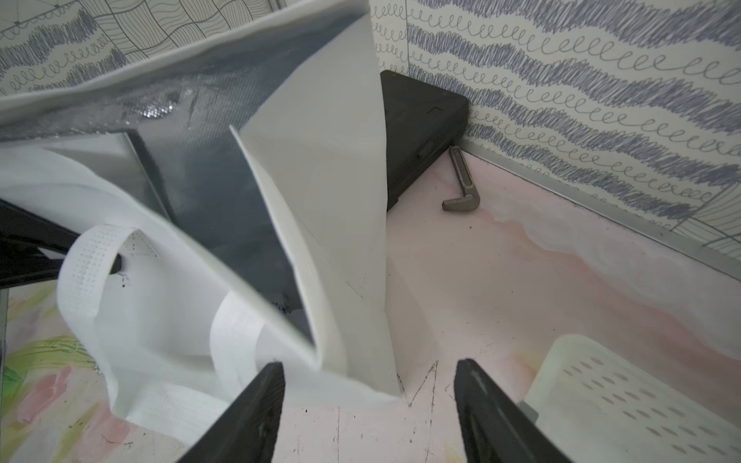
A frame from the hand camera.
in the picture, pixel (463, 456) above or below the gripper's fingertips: Below
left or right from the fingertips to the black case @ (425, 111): Right
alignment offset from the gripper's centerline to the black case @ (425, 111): 86 millimetres right; 57 millimetres up
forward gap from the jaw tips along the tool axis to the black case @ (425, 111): 365 millimetres
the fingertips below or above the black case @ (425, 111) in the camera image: Below
